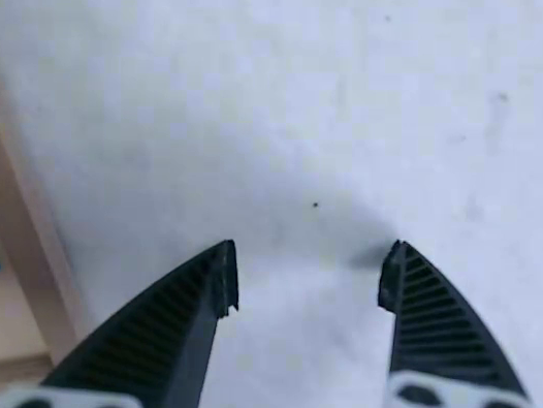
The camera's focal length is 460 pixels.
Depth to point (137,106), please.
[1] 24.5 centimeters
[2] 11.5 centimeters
[2]
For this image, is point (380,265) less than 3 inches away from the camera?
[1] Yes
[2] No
[2]
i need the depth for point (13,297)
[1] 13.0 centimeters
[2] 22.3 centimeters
[1]
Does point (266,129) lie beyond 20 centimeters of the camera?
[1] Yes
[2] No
[2]
